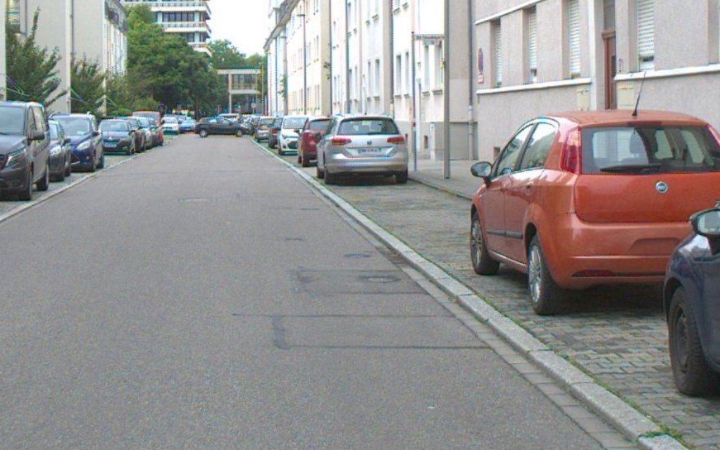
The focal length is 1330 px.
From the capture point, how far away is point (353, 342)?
924 centimetres

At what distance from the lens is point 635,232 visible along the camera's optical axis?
9.86 metres

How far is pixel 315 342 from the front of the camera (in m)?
9.34

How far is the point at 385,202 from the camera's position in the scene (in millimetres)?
22978

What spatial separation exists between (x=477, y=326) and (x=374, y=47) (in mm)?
44380

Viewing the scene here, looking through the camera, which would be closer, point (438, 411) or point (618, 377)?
point (438, 411)

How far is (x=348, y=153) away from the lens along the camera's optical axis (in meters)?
28.3

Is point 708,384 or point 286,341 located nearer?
point 708,384

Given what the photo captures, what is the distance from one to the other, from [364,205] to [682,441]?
15854 millimetres

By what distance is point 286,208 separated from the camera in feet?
72.0

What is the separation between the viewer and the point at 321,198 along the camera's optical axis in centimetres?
2469

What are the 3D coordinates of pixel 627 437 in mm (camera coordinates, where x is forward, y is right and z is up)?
(6840, 1310, -990)

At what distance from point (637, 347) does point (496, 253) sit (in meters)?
3.63

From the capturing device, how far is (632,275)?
986 cm

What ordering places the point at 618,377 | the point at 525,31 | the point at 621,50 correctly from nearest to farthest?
the point at 618,377, the point at 621,50, the point at 525,31

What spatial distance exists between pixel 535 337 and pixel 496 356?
0.63m

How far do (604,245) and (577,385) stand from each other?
2.14 metres

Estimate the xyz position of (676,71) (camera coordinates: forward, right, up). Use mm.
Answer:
(18662, 4337, 2019)

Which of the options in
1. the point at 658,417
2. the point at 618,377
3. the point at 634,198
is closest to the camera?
the point at 658,417

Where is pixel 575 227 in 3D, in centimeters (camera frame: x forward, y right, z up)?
(992, 156, -1)

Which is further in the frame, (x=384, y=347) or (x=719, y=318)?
(x=384, y=347)

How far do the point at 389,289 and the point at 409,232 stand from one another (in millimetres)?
5338

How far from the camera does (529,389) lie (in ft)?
26.0
